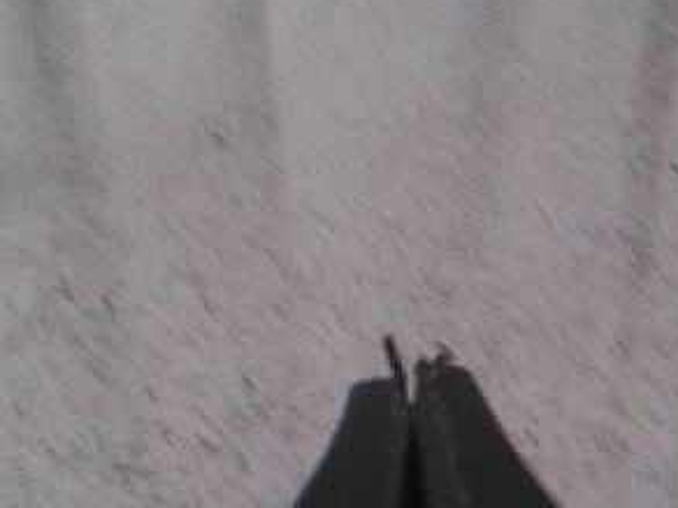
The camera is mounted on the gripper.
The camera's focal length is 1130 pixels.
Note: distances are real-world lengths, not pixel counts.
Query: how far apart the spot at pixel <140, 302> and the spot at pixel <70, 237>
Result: I'd say 55mm.
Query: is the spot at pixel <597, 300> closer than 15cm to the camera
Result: no
